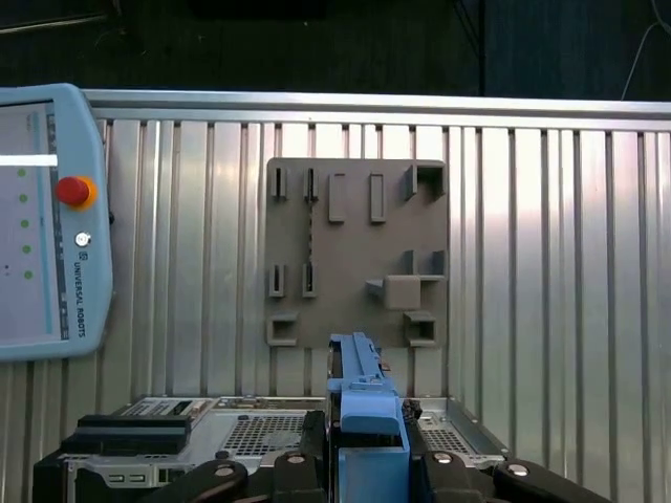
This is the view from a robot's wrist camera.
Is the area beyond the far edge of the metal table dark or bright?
Dark
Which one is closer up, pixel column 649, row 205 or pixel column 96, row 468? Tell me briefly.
Pixel column 96, row 468, it seems.
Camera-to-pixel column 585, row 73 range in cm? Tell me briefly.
Somewhere near 135.7 centimetres.
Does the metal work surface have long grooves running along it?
Yes
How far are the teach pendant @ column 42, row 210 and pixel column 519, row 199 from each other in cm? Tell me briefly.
53.6 centimetres or so.
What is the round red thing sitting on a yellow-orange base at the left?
An emergency stop button
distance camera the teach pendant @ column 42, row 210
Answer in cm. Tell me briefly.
44.2 centimetres or so.
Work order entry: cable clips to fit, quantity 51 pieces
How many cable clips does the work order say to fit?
The work order says to fit 51 cable clips.
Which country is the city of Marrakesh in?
Marrakesh is in Morocco.
